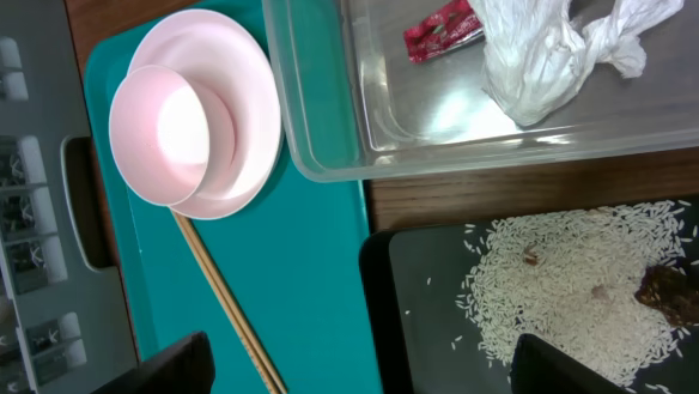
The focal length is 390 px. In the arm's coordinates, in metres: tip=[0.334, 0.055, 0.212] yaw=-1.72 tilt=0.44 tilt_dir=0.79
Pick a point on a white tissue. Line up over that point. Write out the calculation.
White tissue: at (540, 58)
Going straight down, the gripper lands at: (464, 210)
Error right in the picture ≈ 0.043 m
Error up in the picture ≈ 0.097 m
Picture right, in the arm's axes = (cos(yaw), sin(yaw)) = (cos(-1.72), sin(-1.72)) = (-0.149, -0.989)
Picture up, in the arm's axes = (-sin(yaw), cos(yaw)) = (0.989, -0.149)
Move = error right · picture right + error up · picture up = 0.043 · (-0.149, -0.989) + 0.097 · (0.989, -0.149) = (0.090, -0.057) m
New position = tip + move = (0.334, 0.055) + (0.090, -0.057) = (0.424, -0.002) m
Distance to move = √(0.090² + (-0.057)²) = 0.107 m
Lined up before the move (within 0.02 m)? 0.107 ≥ 0.02, so no
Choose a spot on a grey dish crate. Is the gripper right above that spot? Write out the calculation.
Grey dish crate: at (56, 337)
Going straight down, the gripper lands at: (464, 210)
Error right in the picture ≈ -0.397 m
Error up in the picture ≈ -0.149 m
Picture right, in the arm's axes = (cos(yaw), sin(yaw)) = (cos(-1.72), sin(-1.72)) = (-0.149, -0.989)
Picture up, in the arm's axes = (-sin(yaw), cos(yaw)) = (0.989, -0.149)
Move = error right · picture right + error up · picture up = -0.397 · (-0.149, -0.989) + (-0.149) · (0.989, -0.149) = (-0.088, 0.415) m
New position = tip + move = (0.334, 0.055) + (-0.088, 0.415) = (0.246, 0.470) m
Distance to move = √((-0.088)² + 0.415²) = 0.424 m
Lined up (within 0.02 m)? 0.424 ≥ 0.02, so no
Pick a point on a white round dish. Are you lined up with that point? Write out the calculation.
White round dish: at (198, 43)
Going straight down, the gripper lands at: (464, 210)
Error right in the picture ≈ -0.248 m
Error up in the picture ≈ 0.142 m
Picture right, in the arm's axes = (cos(yaw), sin(yaw)) = (cos(-1.72), sin(-1.72)) = (-0.149, -0.989)
Picture up, in the arm's axes = (-sin(yaw), cos(yaw)) = (0.989, -0.149)
Move = error right · picture right + error up · picture up = -0.248 · (-0.149, -0.989) + 0.142 · (0.989, -0.149) = (0.177, 0.224) m
New position = tip + move = (0.334, 0.055) + (0.177, 0.224) = (0.511, 0.279) m
Distance to move = √(0.177² + 0.224²) = 0.285 m
Lined up (within 0.02 m)? 0.285 ≥ 0.02, so no
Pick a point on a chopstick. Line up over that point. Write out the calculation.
Chopstick: at (269, 375)
Going straight down, the gripper lands at: (464, 210)
Error right in the picture ≈ -0.181 m
Error up in the picture ≈ -0.180 m
Picture right, in the arm's axes = (cos(yaw), sin(yaw)) = (cos(-1.72), sin(-1.72)) = (-0.149, -0.989)
Picture up, in the arm's axes = (-sin(yaw), cos(yaw)) = (0.989, -0.149)
Move = error right · picture right + error up · picture up = -0.181 · (-0.149, -0.989) + (-0.180) · (0.989, -0.149) = (-0.151, 0.206) m
New position = tip + move = (0.334, 0.055) + (-0.151, 0.206) = (0.183, 0.261) m
Distance to move = √((-0.151)² + 0.206²) = 0.255 m
Lined up before the move (within 0.02 m)? 0.255 ≥ 0.02, so no
